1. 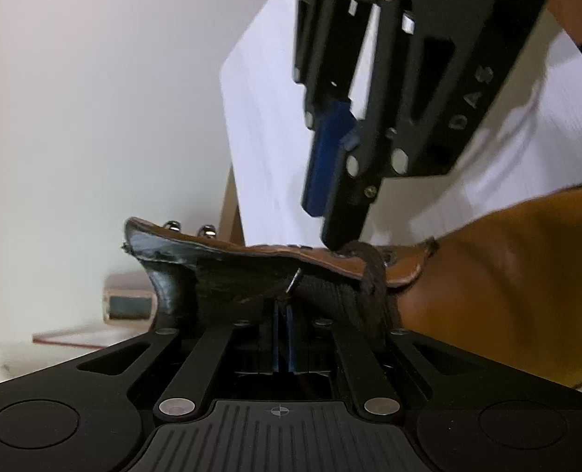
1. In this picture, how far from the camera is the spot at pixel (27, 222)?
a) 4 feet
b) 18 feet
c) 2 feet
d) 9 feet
a) 4 feet
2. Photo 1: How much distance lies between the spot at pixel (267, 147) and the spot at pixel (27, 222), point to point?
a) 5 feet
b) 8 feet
a) 5 feet
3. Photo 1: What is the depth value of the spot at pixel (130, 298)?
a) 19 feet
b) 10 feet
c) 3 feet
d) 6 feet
d) 6 feet
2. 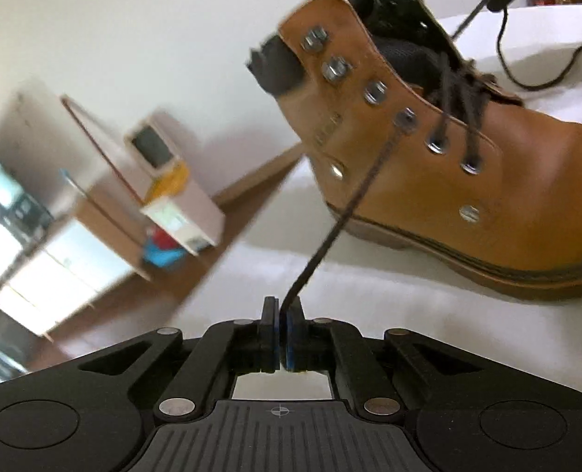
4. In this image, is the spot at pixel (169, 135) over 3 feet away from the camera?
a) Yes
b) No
a) Yes
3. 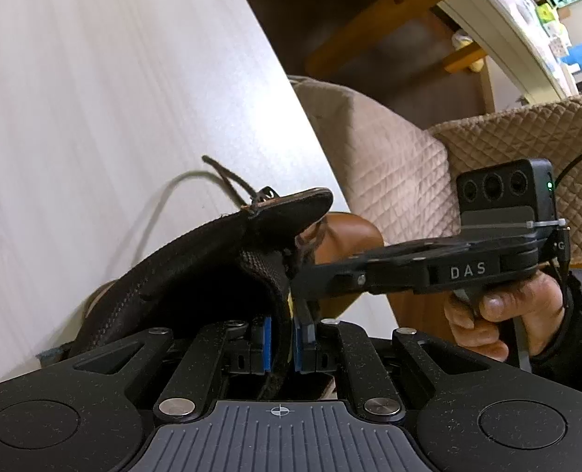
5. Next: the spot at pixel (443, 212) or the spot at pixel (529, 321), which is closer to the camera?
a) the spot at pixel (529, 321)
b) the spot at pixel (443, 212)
a) the spot at pixel (529, 321)
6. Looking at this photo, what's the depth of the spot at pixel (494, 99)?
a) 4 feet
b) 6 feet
b) 6 feet
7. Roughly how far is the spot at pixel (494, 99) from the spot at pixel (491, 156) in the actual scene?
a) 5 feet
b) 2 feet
a) 5 feet
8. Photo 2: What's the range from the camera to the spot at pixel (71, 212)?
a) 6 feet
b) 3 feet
a) 6 feet
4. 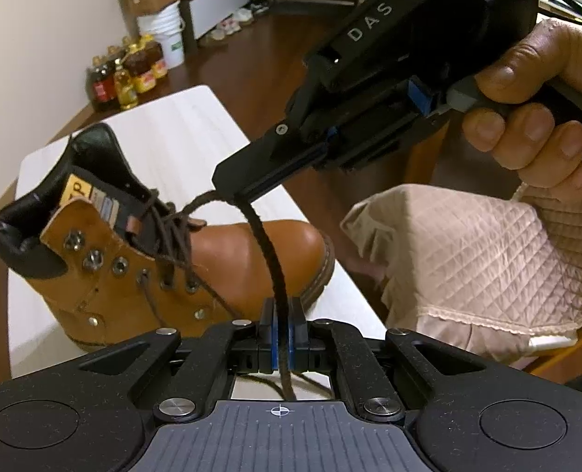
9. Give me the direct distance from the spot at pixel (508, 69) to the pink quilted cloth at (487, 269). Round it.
2 feet
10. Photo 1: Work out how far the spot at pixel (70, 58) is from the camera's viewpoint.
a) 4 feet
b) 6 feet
a) 4 feet
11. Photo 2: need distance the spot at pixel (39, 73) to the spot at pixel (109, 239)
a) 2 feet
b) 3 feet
b) 3 feet
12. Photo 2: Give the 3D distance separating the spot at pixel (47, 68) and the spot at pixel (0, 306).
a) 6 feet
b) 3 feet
a) 6 feet
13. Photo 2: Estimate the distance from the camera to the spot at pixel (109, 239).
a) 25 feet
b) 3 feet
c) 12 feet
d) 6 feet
d) 6 feet
